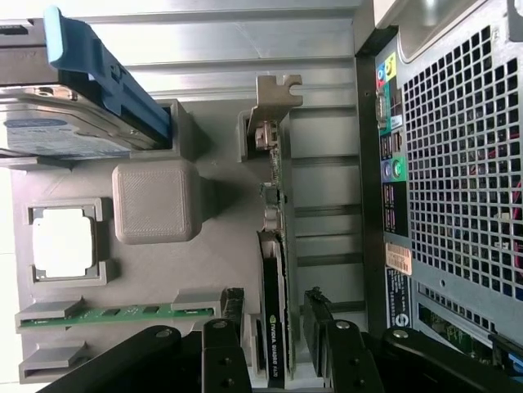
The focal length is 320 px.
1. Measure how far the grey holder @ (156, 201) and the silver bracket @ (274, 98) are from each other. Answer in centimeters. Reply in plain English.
From the grey holder @ (156, 201) to the silver bracket @ (274, 98) it is 6.2 centimeters.
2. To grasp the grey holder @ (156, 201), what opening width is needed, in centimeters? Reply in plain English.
Edge to edge, the grey holder @ (156, 201) spans 3.0 centimeters.
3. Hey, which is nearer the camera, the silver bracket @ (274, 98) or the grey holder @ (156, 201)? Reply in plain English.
Weighing the silver bracket @ (274, 98) against the grey holder @ (156, 201) for camera distance, the nearer is the grey holder.
